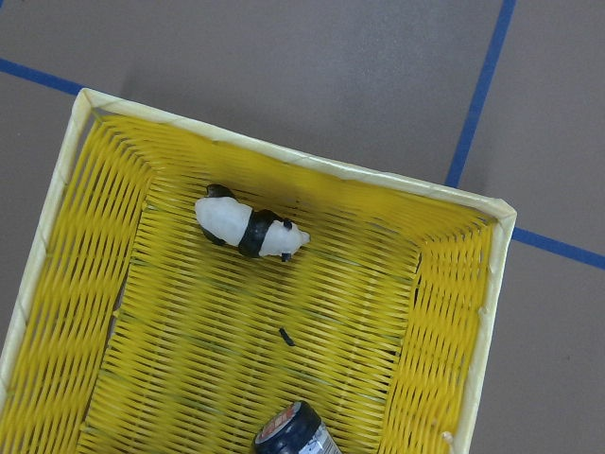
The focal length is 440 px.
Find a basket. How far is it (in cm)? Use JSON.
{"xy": [146, 345], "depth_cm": 32.8}
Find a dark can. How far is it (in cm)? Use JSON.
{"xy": [297, 430], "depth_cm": 28.5}
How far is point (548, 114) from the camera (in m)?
0.341
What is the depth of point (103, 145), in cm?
29.9
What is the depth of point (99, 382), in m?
0.326
